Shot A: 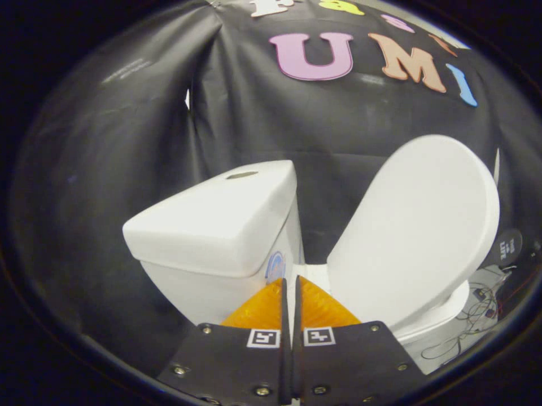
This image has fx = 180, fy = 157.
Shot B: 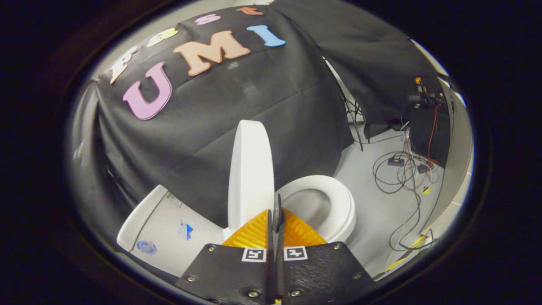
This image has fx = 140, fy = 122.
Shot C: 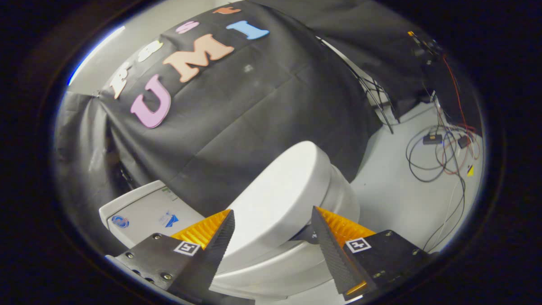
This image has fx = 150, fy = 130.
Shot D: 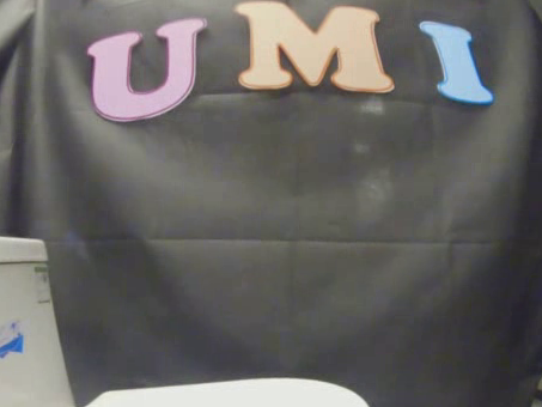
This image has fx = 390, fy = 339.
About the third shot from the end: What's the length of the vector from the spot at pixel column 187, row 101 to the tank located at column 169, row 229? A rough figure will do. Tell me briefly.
Looks like 63 cm.
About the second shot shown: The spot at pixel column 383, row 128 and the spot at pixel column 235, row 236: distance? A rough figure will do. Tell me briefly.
Around 139 cm, point to point.
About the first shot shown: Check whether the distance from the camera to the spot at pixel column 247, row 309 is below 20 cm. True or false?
True
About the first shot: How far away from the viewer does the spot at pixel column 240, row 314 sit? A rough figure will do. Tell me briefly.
Roughly 9 cm from the viewpoint.
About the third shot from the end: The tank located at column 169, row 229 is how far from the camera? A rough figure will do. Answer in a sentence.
It's 23 cm away.
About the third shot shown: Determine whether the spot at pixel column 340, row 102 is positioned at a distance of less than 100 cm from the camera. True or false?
True
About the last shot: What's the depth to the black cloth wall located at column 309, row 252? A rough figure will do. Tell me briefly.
79 cm or so.
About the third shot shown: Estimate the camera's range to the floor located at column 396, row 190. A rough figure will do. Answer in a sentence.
I'd say 41 cm.
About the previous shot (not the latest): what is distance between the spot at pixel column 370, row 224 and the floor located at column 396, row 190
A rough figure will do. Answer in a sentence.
I get 19 cm.
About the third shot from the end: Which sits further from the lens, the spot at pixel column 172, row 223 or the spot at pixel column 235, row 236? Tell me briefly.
Looks like the spot at pixel column 172, row 223.
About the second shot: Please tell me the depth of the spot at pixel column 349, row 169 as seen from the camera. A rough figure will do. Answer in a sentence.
The depth is 89 cm.
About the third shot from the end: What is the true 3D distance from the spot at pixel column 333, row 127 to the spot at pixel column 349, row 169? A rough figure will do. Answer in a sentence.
They're about 35 cm apart.
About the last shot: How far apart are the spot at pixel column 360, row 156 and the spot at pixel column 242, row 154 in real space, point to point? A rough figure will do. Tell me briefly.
Straight line: 25 cm.
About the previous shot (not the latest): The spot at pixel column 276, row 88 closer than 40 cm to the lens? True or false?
False
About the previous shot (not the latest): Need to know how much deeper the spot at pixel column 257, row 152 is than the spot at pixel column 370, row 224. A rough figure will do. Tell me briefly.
Close to 29 cm.
